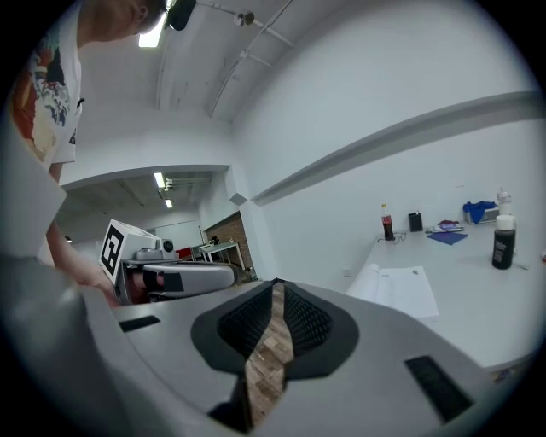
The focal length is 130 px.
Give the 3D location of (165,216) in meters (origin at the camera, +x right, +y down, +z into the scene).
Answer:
(-5.184, -0.146, 5.004)

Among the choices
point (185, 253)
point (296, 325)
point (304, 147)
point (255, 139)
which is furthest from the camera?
point (185, 253)

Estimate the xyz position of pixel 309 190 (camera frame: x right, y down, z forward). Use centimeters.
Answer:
(37.6, -31.5, 136.9)

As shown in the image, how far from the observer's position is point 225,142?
200.4cm

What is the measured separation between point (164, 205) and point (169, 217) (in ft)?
2.060

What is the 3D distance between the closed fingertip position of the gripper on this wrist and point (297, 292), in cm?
3.0

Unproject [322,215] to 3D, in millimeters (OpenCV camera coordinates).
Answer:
(494, -41, 1306)

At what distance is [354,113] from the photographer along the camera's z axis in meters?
0.730

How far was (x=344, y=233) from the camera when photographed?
1.147m

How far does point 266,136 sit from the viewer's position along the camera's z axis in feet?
4.892

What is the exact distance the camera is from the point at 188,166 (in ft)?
5.510

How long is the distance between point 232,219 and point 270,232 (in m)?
1.513

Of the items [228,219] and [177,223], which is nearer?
[228,219]

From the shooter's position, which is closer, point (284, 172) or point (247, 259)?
point (284, 172)

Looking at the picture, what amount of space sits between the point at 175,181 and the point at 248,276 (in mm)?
3316

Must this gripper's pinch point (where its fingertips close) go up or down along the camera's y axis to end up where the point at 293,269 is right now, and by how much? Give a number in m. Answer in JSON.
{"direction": "down", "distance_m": 0.673}

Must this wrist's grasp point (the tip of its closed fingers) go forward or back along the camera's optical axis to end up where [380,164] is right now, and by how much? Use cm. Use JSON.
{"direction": "forward", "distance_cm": 69.2}

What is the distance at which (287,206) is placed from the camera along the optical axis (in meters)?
1.670

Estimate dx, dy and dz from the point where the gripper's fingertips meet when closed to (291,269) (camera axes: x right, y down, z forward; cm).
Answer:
(24.8, 68.3, 171.7)

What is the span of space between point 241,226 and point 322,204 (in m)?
2.077

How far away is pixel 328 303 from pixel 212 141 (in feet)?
8.223

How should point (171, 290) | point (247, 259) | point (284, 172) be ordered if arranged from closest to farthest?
1. point (171, 290)
2. point (284, 172)
3. point (247, 259)

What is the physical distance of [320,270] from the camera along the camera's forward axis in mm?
1435

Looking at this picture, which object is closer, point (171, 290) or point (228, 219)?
point (171, 290)

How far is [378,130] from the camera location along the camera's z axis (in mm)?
643

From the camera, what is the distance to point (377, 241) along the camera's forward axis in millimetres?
743

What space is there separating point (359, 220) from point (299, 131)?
104.0cm
